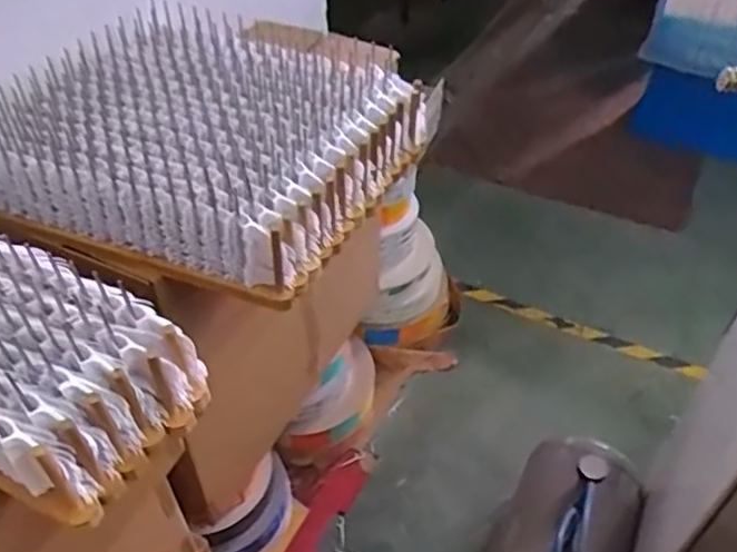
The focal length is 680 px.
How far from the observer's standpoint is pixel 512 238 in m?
1.890

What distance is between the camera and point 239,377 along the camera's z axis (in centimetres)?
111.6

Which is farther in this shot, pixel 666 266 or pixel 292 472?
pixel 666 266

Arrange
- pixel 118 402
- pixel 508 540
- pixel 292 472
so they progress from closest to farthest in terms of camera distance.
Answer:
pixel 118 402 < pixel 508 540 < pixel 292 472

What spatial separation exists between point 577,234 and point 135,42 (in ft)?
4.280

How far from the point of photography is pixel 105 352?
0.607 meters

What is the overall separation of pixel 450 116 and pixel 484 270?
0.961m

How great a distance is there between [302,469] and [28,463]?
3.348 feet

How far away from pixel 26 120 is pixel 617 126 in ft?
7.392

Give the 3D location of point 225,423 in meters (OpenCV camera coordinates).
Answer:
(-0.243, 0.251, 1.140)

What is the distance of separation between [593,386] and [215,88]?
1014 millimetres

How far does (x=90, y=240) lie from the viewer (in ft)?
2.836

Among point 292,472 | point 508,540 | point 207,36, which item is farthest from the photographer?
point 292,472

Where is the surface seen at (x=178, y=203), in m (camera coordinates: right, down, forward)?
(-0.217, -0.083, 0.781)

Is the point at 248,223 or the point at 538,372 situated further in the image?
the point at 538,372

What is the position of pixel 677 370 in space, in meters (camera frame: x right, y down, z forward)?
(0.829, 0.253, 1.838)

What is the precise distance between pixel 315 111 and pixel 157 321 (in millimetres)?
389

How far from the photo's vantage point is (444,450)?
150.9cm

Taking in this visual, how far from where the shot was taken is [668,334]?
197.7cm

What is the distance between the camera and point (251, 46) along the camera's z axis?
102.5cm

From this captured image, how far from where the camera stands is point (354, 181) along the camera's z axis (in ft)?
2.827

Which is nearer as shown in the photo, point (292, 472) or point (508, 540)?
point (508, 540)

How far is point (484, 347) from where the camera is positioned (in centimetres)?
186.0
